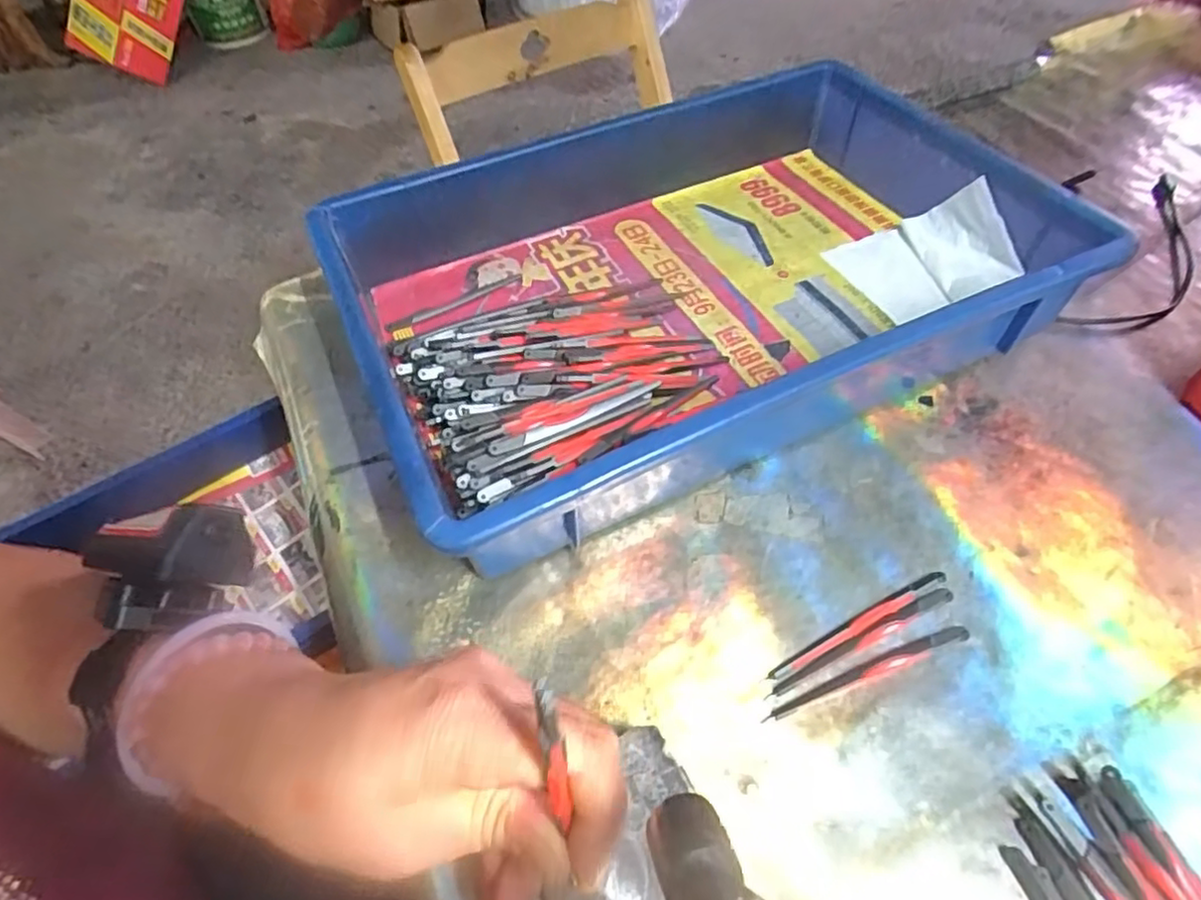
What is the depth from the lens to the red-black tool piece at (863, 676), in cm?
30.3
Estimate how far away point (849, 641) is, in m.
0.310
